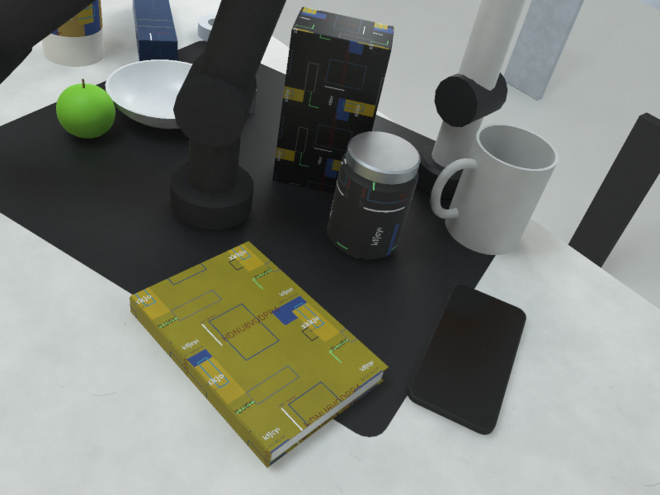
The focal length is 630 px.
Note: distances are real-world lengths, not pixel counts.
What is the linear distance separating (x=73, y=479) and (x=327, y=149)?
15.47 inches

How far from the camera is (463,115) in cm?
65.7

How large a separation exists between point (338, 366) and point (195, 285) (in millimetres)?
142

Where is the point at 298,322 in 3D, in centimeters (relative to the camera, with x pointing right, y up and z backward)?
(-2.6, -6.3, -52.7)

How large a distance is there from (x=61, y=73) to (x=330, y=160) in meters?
0.38

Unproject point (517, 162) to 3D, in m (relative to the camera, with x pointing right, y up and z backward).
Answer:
(0.201, 0.091, -0.677)

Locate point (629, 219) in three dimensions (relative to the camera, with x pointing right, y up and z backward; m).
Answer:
(0.927, 0.088, -1.955)

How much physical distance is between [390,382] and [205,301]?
0.549 ft

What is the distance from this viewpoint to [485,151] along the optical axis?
608 millimetres

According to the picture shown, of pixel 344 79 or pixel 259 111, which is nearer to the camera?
pixel 344 79

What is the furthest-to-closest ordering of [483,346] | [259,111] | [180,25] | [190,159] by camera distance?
[180,25] → [259,111] → [190,159] → [483,346]

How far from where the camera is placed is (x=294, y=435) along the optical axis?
44.8cm

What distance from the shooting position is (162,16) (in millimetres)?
874

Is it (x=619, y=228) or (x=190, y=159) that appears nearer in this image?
(x=190, y=159)

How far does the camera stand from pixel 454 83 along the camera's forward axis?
0.65 meters

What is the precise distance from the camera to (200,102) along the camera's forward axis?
1.754 ft

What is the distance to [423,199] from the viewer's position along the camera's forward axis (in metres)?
0.72

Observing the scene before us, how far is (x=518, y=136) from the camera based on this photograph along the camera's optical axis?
2.167ft

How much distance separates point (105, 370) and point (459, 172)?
1.410 ft

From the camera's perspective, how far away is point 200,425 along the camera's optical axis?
46.4 cm

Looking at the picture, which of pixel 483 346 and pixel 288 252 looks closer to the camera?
pixel 483 346

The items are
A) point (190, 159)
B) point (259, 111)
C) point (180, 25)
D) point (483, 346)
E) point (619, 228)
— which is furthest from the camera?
point (619, 228)

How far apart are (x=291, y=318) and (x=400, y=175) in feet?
0.52
